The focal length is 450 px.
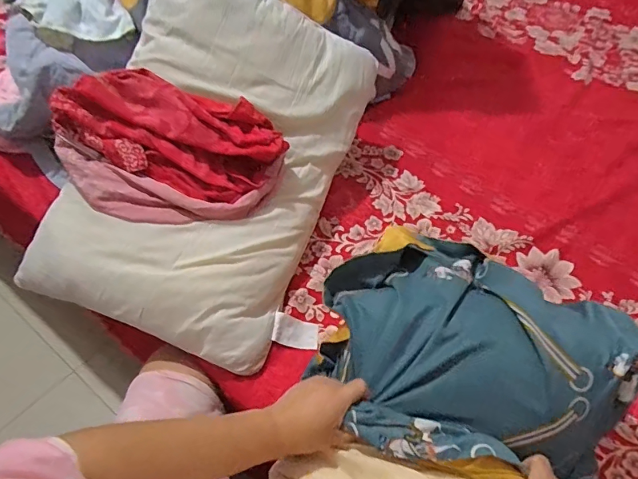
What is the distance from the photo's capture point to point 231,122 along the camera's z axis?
72.5 centimetres

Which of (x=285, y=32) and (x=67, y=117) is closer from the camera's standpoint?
(x=67, y=117)

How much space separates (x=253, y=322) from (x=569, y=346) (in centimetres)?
41.9

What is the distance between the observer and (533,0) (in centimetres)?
143.4

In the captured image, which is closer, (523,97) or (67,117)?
(67,117)

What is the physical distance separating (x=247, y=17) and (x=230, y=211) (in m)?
0.321

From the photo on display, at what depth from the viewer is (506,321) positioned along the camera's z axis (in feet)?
1.764

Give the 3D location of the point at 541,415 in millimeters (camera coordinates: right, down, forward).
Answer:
(249, 200, 504)

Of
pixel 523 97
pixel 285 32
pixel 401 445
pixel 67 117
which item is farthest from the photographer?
pixel 523 97

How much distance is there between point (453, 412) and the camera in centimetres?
51.1

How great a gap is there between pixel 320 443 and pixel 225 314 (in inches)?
9.86

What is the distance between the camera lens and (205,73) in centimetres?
76.1

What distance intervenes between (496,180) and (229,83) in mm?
572

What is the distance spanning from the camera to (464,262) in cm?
63.1

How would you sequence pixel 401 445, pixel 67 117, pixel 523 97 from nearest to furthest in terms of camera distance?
1. pixel 401 445
2. pixel 67 117
3. pixel 523 97

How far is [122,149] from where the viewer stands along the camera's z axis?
27.00 inches

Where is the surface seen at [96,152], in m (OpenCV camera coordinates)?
(-0.351, -0.134, 0.709)

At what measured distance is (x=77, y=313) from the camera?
128.6 centimetres

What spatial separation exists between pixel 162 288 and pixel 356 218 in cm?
40.1

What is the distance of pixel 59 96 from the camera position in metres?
0.655

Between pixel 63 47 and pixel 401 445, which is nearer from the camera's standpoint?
pixel 401 445

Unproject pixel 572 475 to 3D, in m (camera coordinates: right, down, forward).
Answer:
(0.293, 0.275, 0.515)

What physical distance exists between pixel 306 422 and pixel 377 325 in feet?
0.494
